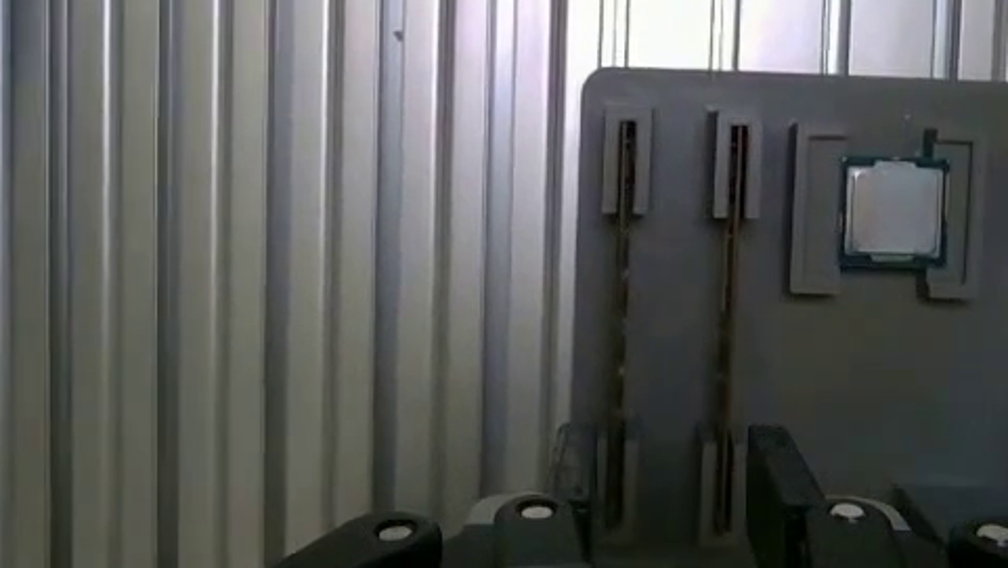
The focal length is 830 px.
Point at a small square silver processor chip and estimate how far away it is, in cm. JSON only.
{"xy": [895, 195], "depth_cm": 27.5}
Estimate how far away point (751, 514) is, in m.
0.143
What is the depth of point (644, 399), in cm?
29.0
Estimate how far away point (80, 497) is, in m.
0.302
